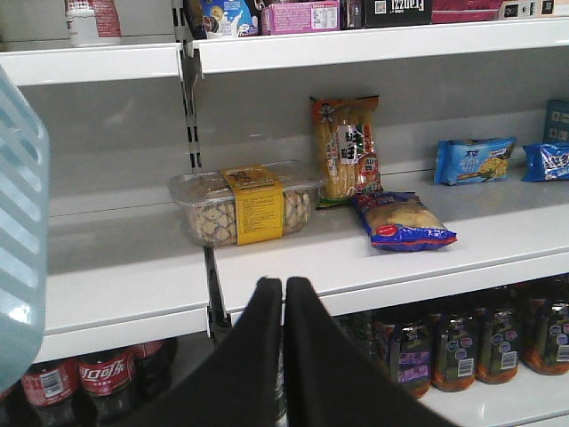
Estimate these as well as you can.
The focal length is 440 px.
Query: Pushing the light blue basket at 20,196 rightward: does that bring it nearer the image centre? Answer in JSON.
Result: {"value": "yes"}
Query: Is it true that the light blue basket at 20,196 is anywhere but the right half of the image? Answer in JSON.
Result: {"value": "yes"}
